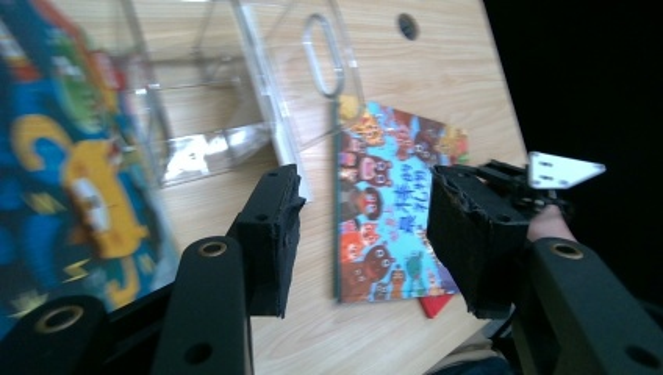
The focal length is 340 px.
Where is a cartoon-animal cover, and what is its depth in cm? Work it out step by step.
Location: (394, 144)
Edges: (401, 111), (401, 299)
Apparent size = 299 − 111 = 188 px
Physical size ≈ 26.6 cm
Depth = focal length × physical size ÷ apparent size = 340 × 26.6 ÷ 188 = 48.1 cm
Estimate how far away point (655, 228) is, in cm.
100.2
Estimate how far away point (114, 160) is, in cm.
25.4
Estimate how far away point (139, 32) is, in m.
0.226
